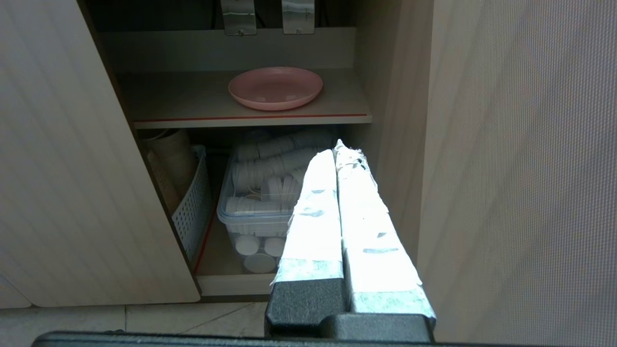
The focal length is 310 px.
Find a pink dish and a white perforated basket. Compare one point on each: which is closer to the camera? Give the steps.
Pink dish: at (268, 88), depth ≈ 69.8 cm
White perforated basket: at (191, 216), depth ≈ 81.3 cm
Comparison: 69.8 < 81.3
Closer to the camera: pink dish
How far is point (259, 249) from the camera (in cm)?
75.8
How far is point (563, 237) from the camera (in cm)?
19.9
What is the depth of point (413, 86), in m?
0.384
